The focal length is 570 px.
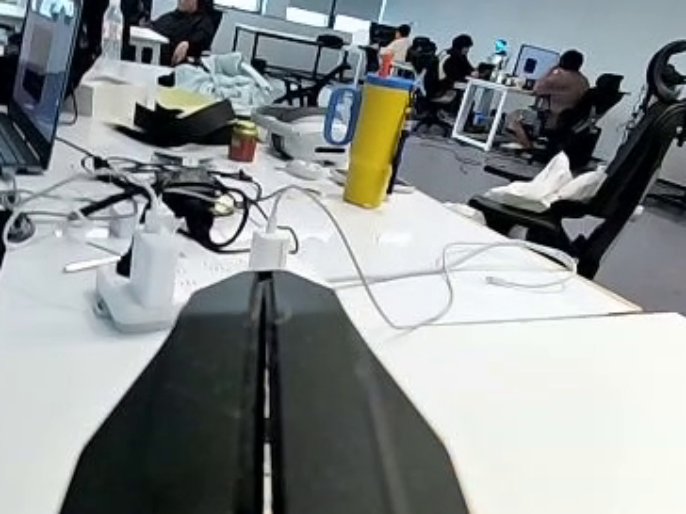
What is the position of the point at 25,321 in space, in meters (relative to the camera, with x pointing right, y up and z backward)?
(-0.264, -0.054, -0.444)

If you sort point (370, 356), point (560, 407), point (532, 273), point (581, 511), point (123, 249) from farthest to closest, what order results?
point (532, 273) → point (123, 249) → point (560, 407) → point (581, 511) → point (370, 356)

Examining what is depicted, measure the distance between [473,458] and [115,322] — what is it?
299 millimetres

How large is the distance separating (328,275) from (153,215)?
259 mm

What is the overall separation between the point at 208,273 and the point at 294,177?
532mm

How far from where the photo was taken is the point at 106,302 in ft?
1.551

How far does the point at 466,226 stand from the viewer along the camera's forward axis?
99.0cm

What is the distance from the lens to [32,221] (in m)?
0.614

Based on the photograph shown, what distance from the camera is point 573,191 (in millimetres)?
1659

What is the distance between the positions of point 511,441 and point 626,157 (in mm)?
1386

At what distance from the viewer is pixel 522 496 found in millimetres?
407

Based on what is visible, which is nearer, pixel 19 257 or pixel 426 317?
pixel 19 257

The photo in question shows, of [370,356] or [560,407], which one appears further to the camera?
[560,407]

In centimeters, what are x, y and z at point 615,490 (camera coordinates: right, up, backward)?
(18.7, -16.3, -43.6)

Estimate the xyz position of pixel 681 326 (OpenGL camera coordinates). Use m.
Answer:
(0.406, -0.084, -0.770)

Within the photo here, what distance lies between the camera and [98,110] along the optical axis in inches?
44.90

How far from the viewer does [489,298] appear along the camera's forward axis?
28.10 inches

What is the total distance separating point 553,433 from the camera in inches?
19.05

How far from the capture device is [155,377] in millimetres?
68

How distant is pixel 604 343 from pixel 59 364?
0.554 meters

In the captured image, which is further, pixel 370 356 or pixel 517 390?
pixel 517 390

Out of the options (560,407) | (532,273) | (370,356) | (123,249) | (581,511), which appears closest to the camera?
(370,356)

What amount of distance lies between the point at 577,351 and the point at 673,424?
0.113 meters
